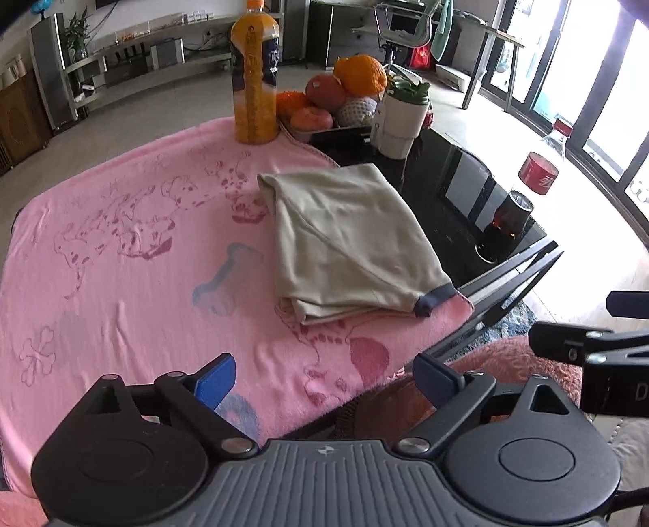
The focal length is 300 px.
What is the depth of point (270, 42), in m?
0.388
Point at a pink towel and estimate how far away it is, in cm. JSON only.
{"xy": [122, 264], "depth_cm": 36.1}
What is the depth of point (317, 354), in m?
0.324
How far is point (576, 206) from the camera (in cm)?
129.3
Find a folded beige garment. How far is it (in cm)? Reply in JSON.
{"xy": [349, 243], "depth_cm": 38.7}
